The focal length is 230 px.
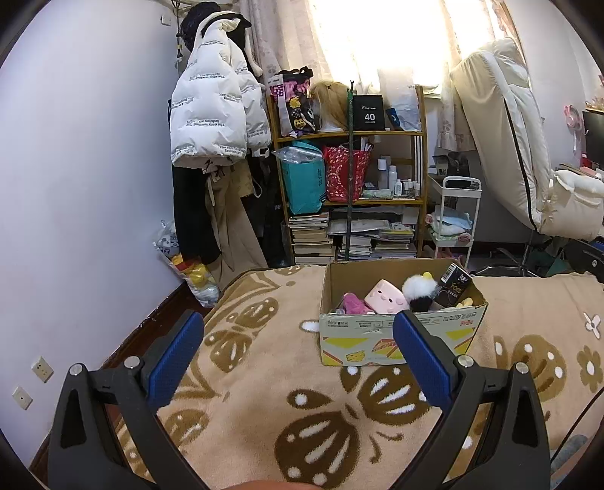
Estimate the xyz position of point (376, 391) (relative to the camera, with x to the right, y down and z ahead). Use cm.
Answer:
(11.2, 21.0, 27.5)

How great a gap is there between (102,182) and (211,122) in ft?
1.87

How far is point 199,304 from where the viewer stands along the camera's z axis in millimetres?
1198

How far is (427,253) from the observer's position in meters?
1.11

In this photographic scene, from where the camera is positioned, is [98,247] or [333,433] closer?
[333,433]

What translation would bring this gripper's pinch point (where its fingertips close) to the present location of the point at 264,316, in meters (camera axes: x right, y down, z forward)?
(-0.070, 0.110, 0.328)

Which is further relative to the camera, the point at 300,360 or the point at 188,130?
the point at 188,130

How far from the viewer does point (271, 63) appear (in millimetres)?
949

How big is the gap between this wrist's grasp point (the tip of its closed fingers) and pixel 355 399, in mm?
240

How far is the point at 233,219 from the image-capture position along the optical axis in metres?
1.07

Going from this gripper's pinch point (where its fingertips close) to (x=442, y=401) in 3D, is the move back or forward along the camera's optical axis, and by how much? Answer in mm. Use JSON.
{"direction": "back", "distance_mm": 75}

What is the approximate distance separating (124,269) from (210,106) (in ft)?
2.60

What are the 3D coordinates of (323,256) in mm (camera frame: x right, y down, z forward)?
(128, 53, 1190)

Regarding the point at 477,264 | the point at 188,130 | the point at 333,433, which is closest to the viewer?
the point at 333,433

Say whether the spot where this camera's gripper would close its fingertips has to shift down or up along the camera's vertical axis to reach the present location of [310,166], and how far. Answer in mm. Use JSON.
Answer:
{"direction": "up", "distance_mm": 373}

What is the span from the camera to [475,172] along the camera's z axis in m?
1.01

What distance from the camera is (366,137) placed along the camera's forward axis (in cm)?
93.5

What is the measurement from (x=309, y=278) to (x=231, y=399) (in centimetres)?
34.3

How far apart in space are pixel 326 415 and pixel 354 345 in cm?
10.7

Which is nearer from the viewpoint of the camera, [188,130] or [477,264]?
[188,130]

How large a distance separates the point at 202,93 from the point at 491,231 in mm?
1740

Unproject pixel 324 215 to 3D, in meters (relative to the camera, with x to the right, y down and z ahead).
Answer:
(0.124, -0.142, 1.098)

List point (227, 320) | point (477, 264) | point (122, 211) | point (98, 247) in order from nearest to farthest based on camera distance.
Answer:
point (227, 320) → point (98, 247) → point (122, 211) → point (477, 264)

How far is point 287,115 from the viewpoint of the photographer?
901 millimetres

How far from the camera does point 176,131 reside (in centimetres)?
62.2

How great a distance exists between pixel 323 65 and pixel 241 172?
705 mm

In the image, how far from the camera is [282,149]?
0.96 m
